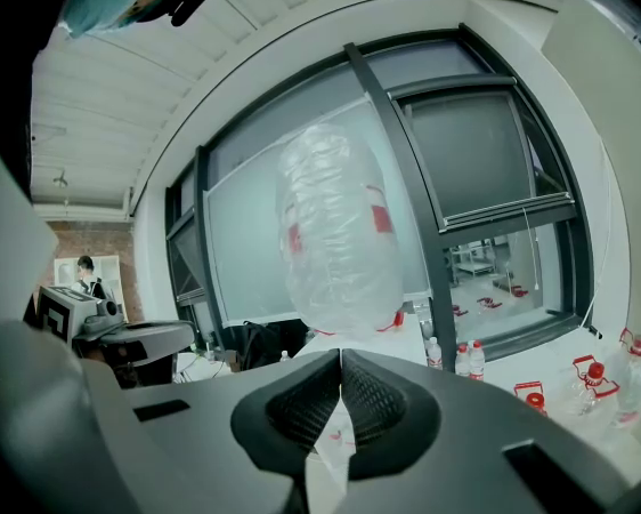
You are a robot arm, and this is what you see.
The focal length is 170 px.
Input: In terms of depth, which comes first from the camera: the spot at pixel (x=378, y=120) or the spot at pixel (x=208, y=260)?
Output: the spot at pixel (x=378, y=120)
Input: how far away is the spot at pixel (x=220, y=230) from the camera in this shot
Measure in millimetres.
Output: 1458 mm
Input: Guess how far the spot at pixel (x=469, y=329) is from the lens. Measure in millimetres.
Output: 863 mm
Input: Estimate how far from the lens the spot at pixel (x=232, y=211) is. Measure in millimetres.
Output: 1381 mm
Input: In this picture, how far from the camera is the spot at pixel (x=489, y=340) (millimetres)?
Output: 650 mm
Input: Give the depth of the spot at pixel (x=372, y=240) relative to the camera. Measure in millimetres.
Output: 311 mm
